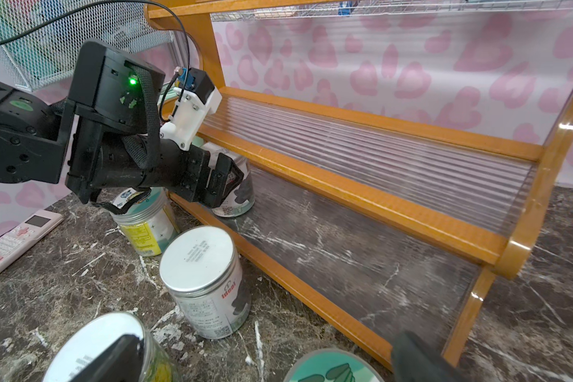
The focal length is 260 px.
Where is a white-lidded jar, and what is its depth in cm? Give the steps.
Pixel: (199, 264)
Edge pixels: (180, 234), (239, 326)
Span in the image = √((239 - 180)² + (326 - 234)²) = 109 px
Physical span ≈ 12.6 cm
Depth = focal length · physical span / span in the image = 260 · 12.6 / 109 = 30.1 cm
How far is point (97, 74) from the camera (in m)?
0.230
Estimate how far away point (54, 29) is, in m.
0.506
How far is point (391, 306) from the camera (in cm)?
31.5
